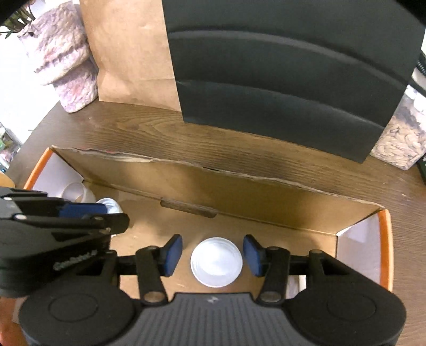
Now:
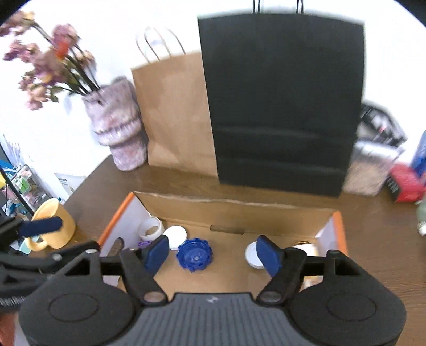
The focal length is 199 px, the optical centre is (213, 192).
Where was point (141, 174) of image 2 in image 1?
[88, 115]
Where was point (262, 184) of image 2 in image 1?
[249, 125]
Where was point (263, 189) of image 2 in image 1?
[249, 134]
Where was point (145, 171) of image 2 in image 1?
[93, 109]
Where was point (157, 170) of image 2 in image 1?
[107, 107]
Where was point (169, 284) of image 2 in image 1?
hidden
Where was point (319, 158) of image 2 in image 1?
[348, 97]
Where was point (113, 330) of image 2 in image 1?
on the gripper
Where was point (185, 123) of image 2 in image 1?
[134, 37]
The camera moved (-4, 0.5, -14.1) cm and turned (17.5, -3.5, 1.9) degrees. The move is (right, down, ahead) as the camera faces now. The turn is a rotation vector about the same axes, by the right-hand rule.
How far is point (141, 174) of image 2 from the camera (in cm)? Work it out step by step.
In image 1: (88, 115)
Lens distortion: too large to triangulate
Depth by eye ≈ 49.0 cm
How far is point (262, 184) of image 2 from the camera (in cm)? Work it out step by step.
In image 1: (249, 125)
Lens distortion: small
Corrected for the turn = (249, 125) rotated by (-17.5, 3.5, -1.9) degrees = (258, 186)
Parallax in x = 258 − 262 = -4 px, too small to triangulate
Depth by eye ≈ 38.6 cm
